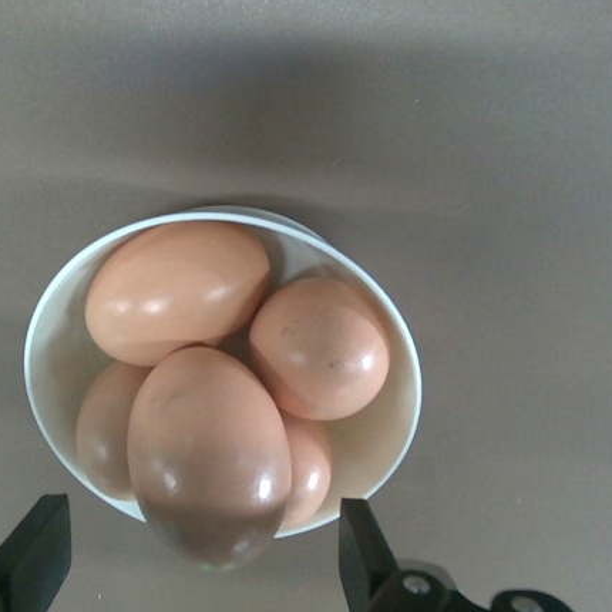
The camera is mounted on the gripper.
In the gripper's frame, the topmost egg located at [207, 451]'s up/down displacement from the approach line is 2.8 cm up.
